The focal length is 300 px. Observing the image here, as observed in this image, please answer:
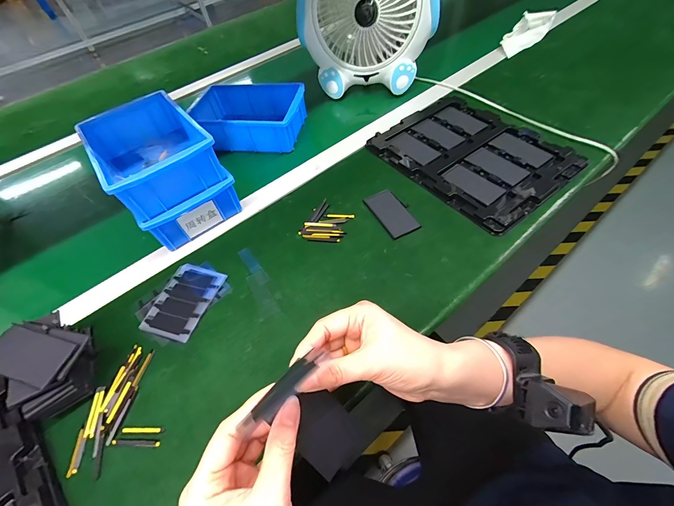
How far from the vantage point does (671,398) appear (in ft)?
0.795

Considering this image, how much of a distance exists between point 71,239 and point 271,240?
45.2cm

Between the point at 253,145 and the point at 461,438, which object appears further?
the point at 253,145

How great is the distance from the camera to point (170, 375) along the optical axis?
0.337 meters

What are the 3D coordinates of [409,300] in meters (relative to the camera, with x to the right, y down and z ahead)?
(0.087, 0.057, 0.362)

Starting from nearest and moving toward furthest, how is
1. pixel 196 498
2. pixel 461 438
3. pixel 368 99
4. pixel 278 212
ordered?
pixel 196 498, pixel 461 438, pixel 278 212, pixel 368 99

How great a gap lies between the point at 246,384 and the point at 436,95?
66.5cm

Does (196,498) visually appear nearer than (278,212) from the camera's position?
Yes

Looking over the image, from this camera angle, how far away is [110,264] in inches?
25.51

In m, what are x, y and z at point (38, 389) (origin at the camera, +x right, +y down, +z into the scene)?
(-0.279, 0.127, 0.282)

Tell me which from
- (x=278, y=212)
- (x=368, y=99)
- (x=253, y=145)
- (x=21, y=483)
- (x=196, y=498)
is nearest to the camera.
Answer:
(x=196, y=498)

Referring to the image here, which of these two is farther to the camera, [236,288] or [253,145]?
[253,145]

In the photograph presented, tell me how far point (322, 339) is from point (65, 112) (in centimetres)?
94.7

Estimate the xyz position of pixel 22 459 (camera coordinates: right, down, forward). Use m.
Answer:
(-0.300, 0.197, 0.289)

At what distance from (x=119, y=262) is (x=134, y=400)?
0.442m

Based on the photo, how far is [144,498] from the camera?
268mm

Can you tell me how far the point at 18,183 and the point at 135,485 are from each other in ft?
2.139

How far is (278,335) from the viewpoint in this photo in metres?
0.353

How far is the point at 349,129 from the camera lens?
0.737 m

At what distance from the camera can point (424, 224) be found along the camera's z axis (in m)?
0.425

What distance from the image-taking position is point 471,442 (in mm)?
370

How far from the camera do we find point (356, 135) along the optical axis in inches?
23.51

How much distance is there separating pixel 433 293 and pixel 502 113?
1.478 feet
